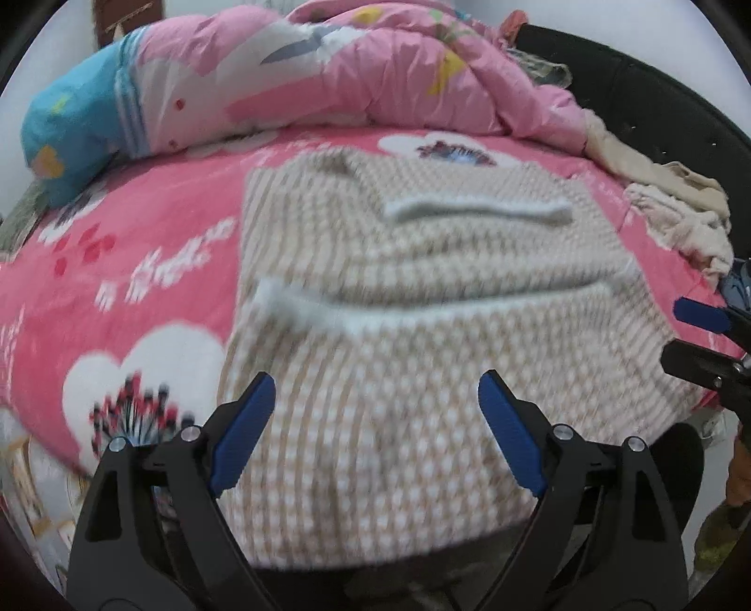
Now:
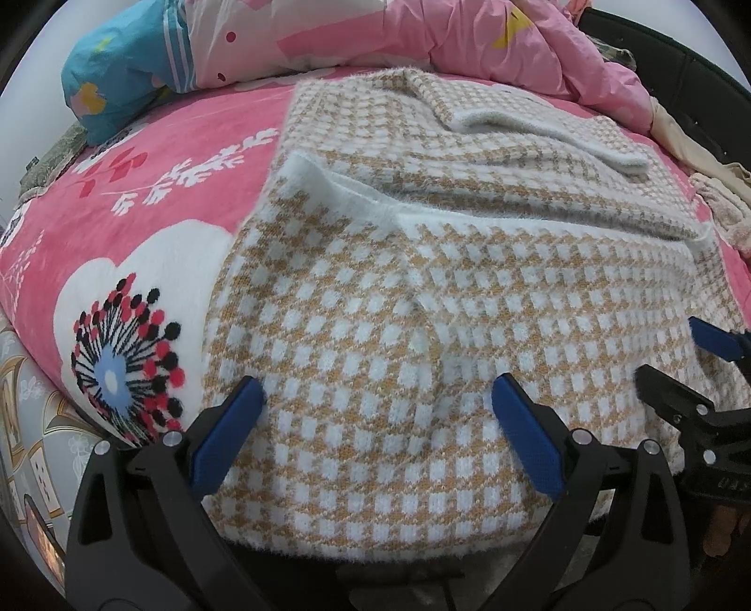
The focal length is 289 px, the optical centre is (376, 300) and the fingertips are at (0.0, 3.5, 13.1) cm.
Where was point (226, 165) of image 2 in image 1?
[196, 261]
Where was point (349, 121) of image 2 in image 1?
[298, 225]
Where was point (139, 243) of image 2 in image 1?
[135, 342]
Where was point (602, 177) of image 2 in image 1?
[520, 241]
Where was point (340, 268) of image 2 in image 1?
[308, 368]
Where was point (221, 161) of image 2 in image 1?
[191, 255]
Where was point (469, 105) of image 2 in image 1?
[400, 188]
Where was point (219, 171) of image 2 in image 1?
[192, 268]
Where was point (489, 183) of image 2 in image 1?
[413, 286]
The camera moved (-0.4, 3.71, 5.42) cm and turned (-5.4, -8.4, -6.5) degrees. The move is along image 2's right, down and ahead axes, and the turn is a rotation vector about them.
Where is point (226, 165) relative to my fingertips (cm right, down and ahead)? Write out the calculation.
In image 1: (196, 261)
Lens distortion: too large to triangulate
Estimated depth ≈ 20.5 cm
Right of the camera ≈ -13.0 cm
Down from the camera ≈ -11.6 cm
Offset = (right, down, depth) − fingertips = (-13.0, -11.6, 20.5) − (0.0, 3.5, 13.1) = (-13.0, -15.1, 7.4) cm
Between the fingers? no
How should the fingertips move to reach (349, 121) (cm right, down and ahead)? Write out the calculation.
In image 1: (298, 225)
Lens distortion: too large to triangulate
Estimated depth ≈ 17.4 cm
Right of the camera ≈ -1.9 cm
Down from the camera ≈ -12.6 cm
Offset = (right, down, depth) − fingertips = (-1.9, -12.6, 17.4) − (0.0, 3.5, 13.1) = (-1.9, -16.1, 4.3) cm
Between the fingers? no
